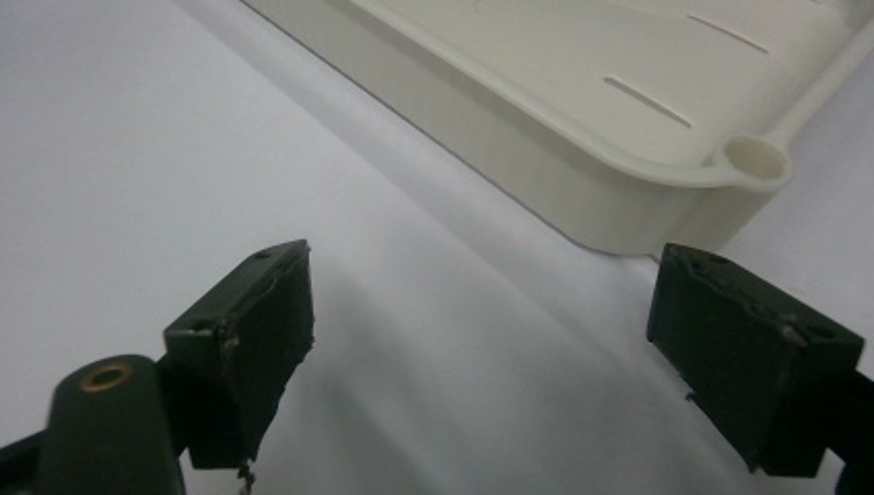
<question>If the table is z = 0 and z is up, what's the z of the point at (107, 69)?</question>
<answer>Around 0.0 cm.</answer>
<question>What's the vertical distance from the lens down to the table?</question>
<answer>Around 11.4 cm.</answer>
